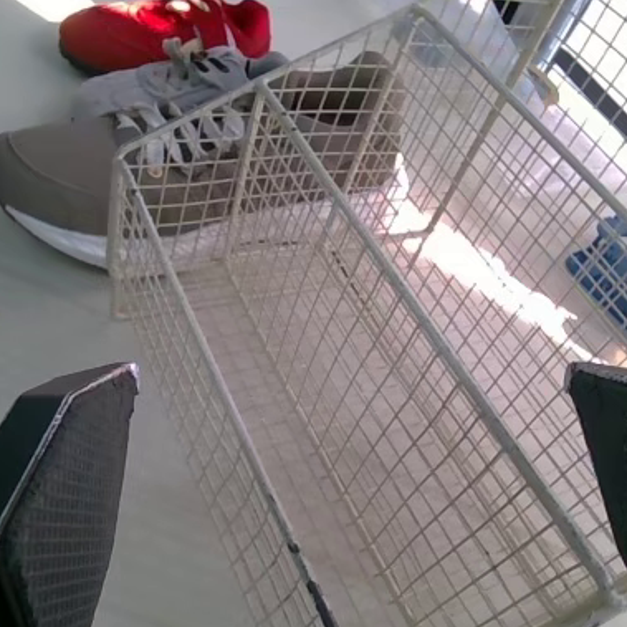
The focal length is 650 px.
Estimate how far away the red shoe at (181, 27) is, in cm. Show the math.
Real span ≈ 15.5 cm
Endpoints: (60, 40), (268, 18)
Apparent span = √((268 - 60)² + (40 - 18)²) = 209 px
Depth = focal length × real span / apparent span = 650 × 15.5 / 209 = 48.2 cm
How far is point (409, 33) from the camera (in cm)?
29.9
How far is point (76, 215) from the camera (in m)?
0.334
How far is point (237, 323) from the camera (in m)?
0.379
